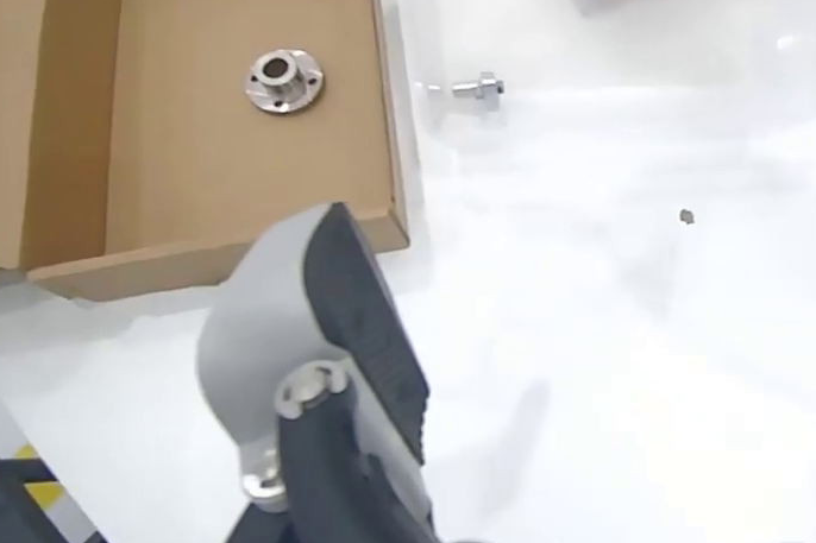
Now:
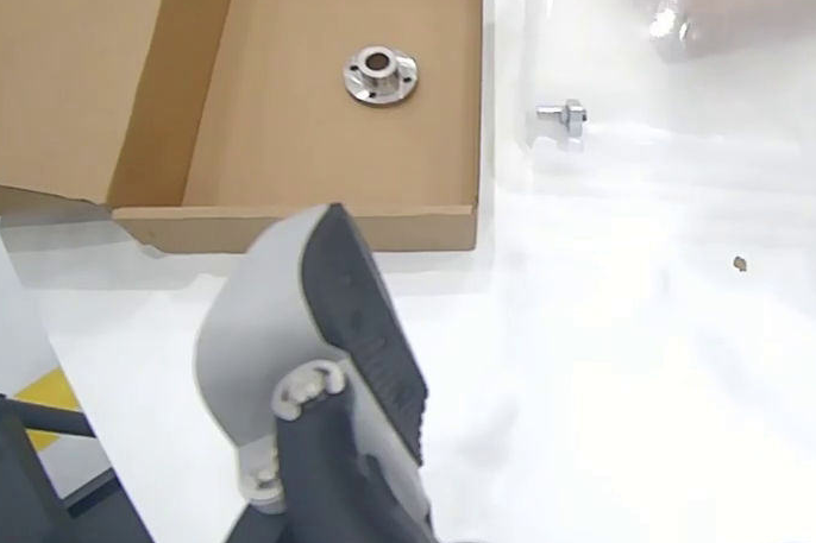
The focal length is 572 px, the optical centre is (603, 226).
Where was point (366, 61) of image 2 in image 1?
[264, 69]
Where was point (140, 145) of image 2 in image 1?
[44, 201]
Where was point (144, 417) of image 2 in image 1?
[107, 467]
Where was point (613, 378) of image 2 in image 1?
[568, 352]
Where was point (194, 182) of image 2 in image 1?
[113, 227]
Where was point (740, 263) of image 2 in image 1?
[686, 215]
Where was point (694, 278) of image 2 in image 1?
[639, 238]
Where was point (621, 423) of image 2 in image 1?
[582, 396]
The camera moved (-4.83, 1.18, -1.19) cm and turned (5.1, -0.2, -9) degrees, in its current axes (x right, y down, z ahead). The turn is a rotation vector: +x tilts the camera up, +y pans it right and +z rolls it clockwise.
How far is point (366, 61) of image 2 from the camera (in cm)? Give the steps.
Same point in image 1: (264, 69)
Lens distortion: too large to triangulate
Estimated depth ≈ 45.4 cm
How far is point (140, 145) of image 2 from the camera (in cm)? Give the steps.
Same point in image 1: (44, 201)
Lens distortion: too large to triangulate
Estimated depth ≈ 35.4 cm
